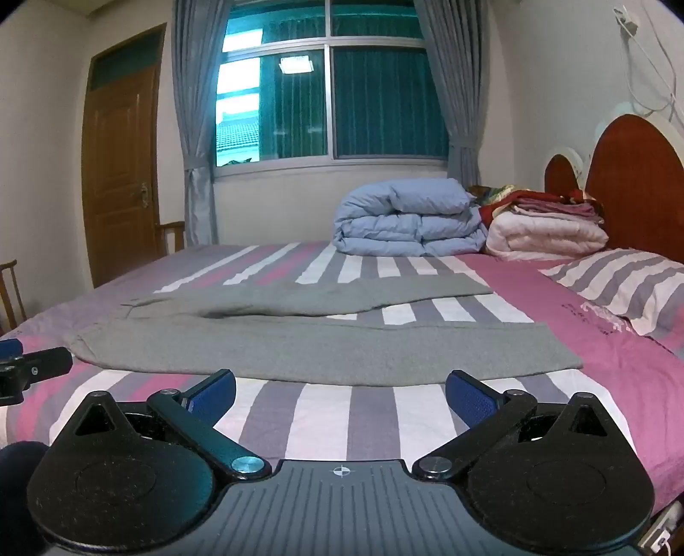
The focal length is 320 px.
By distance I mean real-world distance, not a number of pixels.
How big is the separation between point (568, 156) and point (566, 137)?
12.0 cm

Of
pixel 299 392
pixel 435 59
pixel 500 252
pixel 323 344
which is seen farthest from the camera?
pixel 435 59

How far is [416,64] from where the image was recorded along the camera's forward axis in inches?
65.42

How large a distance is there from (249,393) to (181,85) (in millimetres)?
2130

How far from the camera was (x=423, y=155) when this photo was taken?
72.90 inches

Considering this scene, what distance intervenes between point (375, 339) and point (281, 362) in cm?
13.9

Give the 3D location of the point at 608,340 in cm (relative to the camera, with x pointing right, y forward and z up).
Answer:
(45.3, 39.9, -7.4)

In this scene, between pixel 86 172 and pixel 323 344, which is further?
pixel 86 172

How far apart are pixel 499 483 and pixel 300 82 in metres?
2.228

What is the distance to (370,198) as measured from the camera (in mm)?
1052

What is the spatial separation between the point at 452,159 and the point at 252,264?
4.681ft

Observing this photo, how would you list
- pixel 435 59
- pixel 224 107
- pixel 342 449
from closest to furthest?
pixel 342 449 → pixel 435 59 → pixel 224 107

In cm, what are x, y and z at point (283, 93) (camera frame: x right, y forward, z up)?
(-39.6, 173.8, 133.3)

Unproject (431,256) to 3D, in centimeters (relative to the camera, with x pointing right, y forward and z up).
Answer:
(30.2, 106.0, 14.0)

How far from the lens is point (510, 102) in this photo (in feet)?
5.309

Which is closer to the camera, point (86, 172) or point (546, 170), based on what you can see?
point (546, 170)

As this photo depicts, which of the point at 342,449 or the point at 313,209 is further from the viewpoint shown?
the point at 313,209

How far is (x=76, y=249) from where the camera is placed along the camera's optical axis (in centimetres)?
180.6

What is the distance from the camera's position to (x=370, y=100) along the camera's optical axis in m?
1.757

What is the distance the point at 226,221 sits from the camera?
1.911 meters

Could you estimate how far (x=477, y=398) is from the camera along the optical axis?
0.100m

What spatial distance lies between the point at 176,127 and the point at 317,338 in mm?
2022

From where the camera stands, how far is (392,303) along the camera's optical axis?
60.6 centimetres
